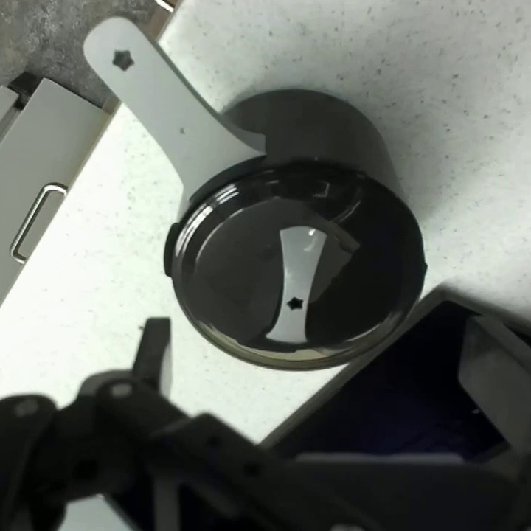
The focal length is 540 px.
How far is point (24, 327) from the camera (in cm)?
39.9
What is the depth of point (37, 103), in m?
1.105
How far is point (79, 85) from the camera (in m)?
1.235
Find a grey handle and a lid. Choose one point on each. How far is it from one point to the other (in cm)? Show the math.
Grey handle: pixel (49, 190), depth ≈ 44.8 cm
Lid: pixel (294, 253), depth ≈ 22.0 cm
Difference in the image plane ≈ 17.7 cm
Depth difference = 44.8 − 22.0 = 22.8 cm
Distance = √(difference in the image plane² + depth difference²) = √(17.7² + 22.8²) = 28.9 cm
